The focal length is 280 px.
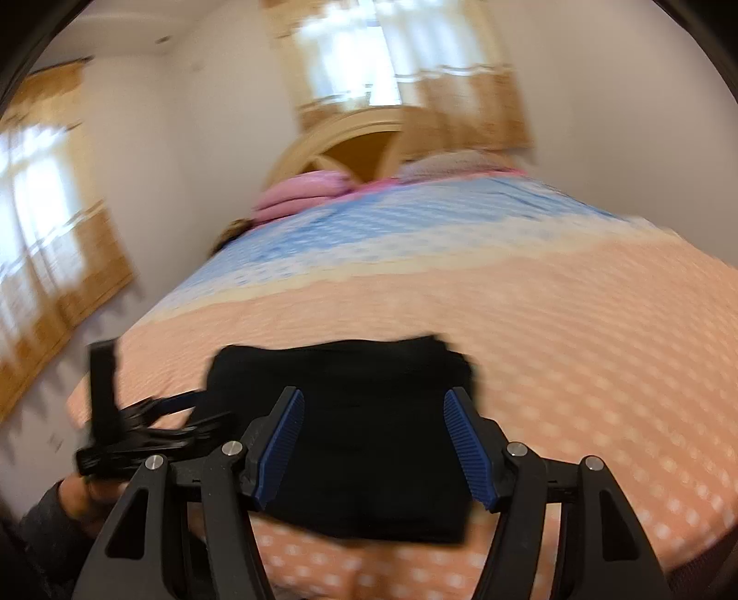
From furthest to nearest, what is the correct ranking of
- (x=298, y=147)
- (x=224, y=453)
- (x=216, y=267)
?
(x=298, y=147)
(x=216, y=267)
(x=224, y=453)

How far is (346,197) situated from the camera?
1474 millimetres

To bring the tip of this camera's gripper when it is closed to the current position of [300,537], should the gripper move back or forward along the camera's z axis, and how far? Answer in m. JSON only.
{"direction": "forward", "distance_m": 0.024}

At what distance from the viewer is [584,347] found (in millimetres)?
192

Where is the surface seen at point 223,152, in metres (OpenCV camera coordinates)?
(-1.207, -1.362, 1.810)

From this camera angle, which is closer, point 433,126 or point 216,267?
point 216,267

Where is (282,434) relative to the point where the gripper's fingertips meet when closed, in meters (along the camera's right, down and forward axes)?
(-0.031, 0.003, -0.041)

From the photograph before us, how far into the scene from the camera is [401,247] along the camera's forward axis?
587 mm

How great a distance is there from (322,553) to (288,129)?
7.392 feet

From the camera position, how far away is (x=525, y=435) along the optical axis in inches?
6.36

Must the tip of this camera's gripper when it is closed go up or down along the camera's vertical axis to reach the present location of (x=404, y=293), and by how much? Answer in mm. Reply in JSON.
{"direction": "up", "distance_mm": 71}

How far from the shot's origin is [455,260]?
0.471m

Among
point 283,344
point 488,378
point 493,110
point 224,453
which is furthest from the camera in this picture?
point 493,110

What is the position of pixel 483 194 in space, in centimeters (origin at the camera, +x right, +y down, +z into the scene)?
(38.5, -42.1, 85.0)

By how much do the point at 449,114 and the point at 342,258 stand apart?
1.480m

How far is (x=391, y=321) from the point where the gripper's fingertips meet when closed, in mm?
223

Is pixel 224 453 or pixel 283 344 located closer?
pixel 224 453

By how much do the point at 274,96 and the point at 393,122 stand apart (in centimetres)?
93.4

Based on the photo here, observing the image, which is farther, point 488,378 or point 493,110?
point 493,110

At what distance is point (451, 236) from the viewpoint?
573 millimetres

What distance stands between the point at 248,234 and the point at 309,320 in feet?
4.383

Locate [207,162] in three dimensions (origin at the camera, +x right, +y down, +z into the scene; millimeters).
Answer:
(-1395, -1332, 1865)

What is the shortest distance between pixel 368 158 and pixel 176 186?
1574 mm

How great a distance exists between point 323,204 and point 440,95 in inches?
40.97

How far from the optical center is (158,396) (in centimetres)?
36.5

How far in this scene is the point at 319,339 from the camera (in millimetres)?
358

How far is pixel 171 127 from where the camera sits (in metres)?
1.555
